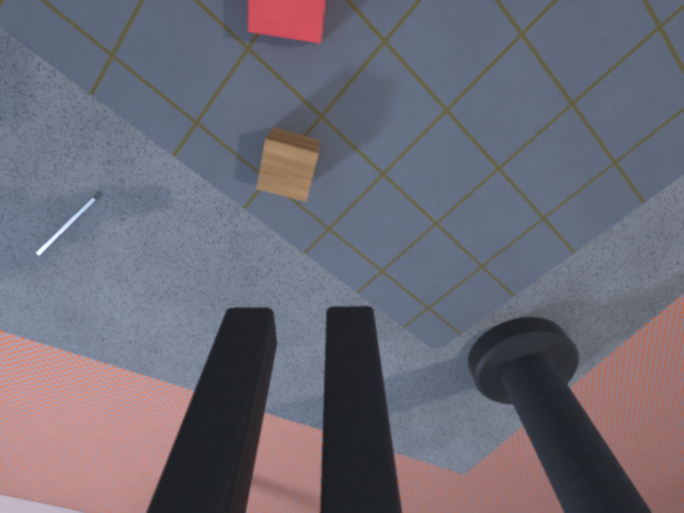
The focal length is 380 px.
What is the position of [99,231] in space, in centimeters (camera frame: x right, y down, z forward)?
(-17.6, -1.8, 27.3)

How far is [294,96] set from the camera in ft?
0.75

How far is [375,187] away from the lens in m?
0.26

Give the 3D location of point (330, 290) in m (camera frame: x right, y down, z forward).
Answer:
(-0.009, 0.027, 0.304)

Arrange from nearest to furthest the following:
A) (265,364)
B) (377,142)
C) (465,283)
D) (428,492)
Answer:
(265,364), (377,142), (465,283), (428,492)

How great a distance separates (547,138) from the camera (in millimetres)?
244

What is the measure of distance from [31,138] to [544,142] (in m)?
0.33

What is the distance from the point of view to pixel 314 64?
0.22m

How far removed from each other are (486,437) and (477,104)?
0.35 m

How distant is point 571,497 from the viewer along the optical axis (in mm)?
230

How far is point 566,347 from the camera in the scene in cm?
31.3

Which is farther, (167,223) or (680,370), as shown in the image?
(680,370)

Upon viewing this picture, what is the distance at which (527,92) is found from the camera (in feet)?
0.75

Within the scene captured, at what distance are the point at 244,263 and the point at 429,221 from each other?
143 mm

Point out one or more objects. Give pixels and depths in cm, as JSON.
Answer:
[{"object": "cube", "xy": [288, 164], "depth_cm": 21.8}]

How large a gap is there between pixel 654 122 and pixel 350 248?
21.3 cm

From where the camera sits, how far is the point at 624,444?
163.6 centimetres

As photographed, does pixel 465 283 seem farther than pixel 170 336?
No
